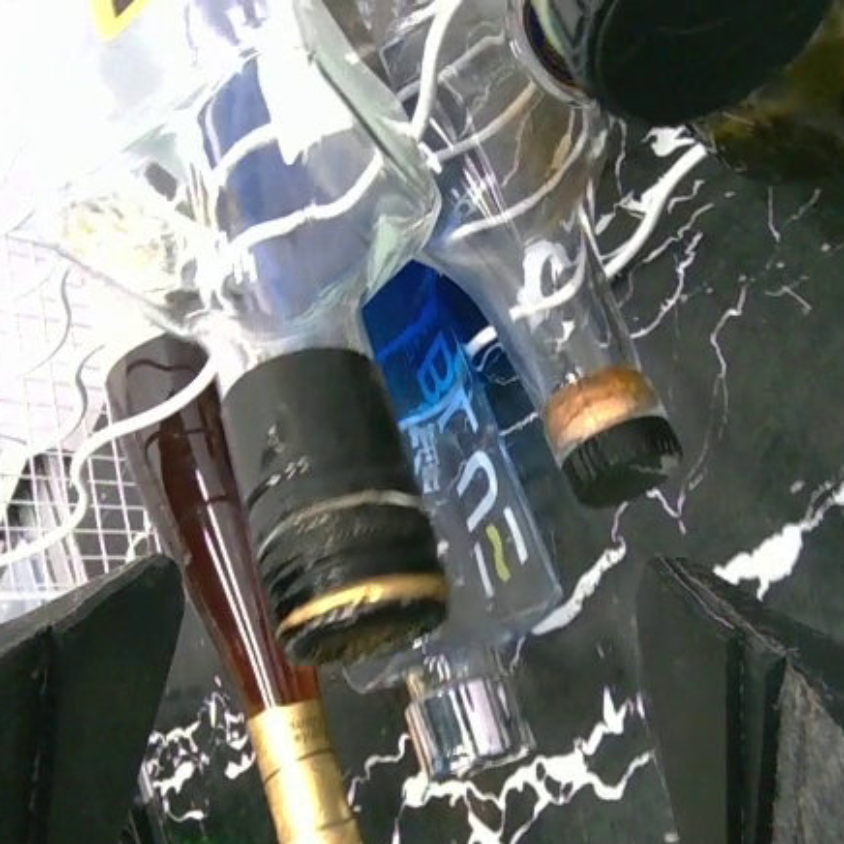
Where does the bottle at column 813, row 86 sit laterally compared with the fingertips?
3.4 inches right
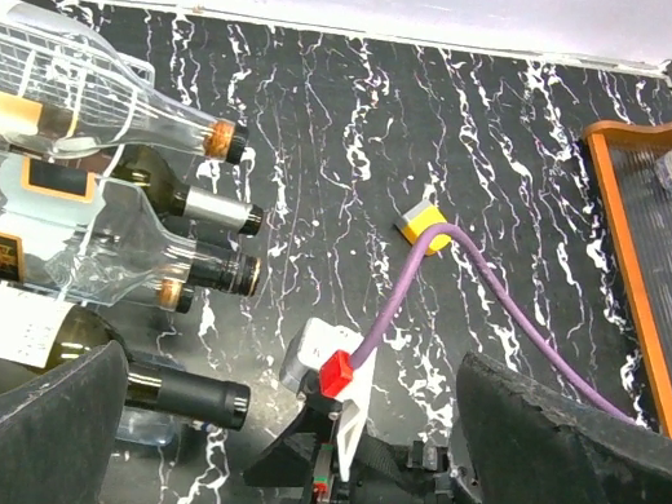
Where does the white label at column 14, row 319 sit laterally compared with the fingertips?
5.9 inches left
